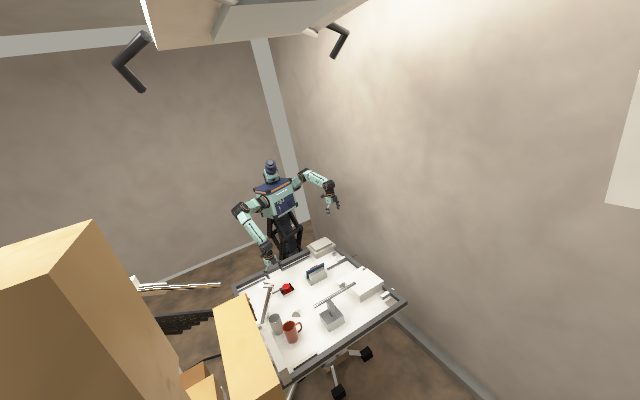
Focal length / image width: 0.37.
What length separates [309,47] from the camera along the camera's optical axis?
85.91 inches

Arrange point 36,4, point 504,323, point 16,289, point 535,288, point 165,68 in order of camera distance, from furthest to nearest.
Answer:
point 165,68, point 36,4, point 504,323, point 535,288, point 16,289

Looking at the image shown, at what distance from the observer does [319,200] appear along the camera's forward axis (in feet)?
10.48

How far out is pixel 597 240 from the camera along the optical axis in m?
0.95

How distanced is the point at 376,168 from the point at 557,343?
137.7 cm

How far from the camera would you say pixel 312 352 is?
135.8cm

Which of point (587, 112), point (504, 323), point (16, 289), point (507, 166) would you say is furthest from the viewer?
point (504, 323)

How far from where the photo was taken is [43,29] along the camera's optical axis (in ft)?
6.67

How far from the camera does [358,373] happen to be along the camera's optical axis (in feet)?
6.84

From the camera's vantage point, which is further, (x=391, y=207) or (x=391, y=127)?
(x=391, y=207)

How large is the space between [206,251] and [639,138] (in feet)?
14.62

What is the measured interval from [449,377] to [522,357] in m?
0.70

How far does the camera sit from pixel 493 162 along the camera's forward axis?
1.19 m

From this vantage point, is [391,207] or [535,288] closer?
[535,288]

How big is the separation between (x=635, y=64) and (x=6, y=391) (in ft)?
4.60

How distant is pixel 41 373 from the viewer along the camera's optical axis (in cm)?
22.9

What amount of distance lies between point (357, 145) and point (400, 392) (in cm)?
190.0

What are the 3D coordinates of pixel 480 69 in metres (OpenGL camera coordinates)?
(0.686, 0.558, -1.096)

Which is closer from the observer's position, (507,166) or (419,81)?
(507,166)

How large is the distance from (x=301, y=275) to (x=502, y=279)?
4.202 ft

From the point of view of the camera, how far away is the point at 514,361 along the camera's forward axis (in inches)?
58.14

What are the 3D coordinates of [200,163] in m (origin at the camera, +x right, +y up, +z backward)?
(-1.734, 0.530, -3.723)

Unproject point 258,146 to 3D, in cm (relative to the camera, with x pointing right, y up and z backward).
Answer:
(-97.2, 84.6, -405.4)
